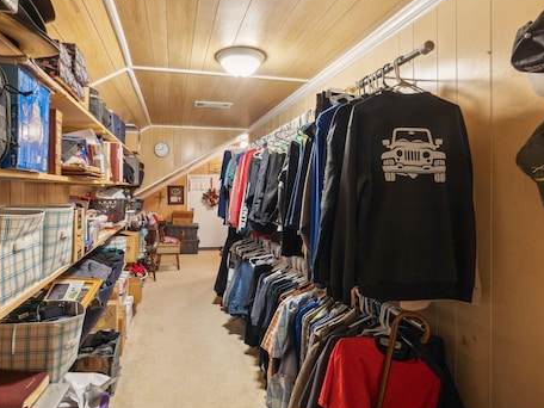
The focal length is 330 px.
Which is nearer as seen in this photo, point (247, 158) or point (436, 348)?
point (436, 348)

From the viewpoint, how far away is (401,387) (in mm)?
1388

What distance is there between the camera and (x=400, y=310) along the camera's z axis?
1600 millimetres

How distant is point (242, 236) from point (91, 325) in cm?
219

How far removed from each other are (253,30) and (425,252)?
1511mm

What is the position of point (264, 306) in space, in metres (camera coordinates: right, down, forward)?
(-0.07, 0.75, 2.45)

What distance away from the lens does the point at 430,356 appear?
1.46 metres

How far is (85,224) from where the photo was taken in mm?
1629

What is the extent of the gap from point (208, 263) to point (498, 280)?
4968 millimetres

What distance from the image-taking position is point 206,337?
9.82 feet

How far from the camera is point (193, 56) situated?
7.46 feet

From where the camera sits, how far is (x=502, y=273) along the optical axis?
137 centimetres

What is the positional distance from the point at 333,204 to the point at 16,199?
1480mm

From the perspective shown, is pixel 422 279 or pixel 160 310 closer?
pixel 422 279

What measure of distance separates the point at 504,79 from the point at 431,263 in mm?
735

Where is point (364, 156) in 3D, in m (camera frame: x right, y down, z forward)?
(0.32, -0.17, 1.24)

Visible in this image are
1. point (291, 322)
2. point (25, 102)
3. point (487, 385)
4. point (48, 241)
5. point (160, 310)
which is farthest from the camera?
point (160, 310)

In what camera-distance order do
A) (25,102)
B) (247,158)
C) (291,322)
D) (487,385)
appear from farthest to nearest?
(247,158)
(291,322)
(487,385)
(25,102)

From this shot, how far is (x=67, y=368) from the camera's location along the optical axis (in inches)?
46.6

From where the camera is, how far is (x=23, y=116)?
0.92 metres

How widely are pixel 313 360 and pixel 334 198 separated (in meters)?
0.79

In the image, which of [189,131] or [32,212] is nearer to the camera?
[32,212]

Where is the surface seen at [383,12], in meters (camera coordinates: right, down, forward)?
(0.57, -1.00, 1.79)
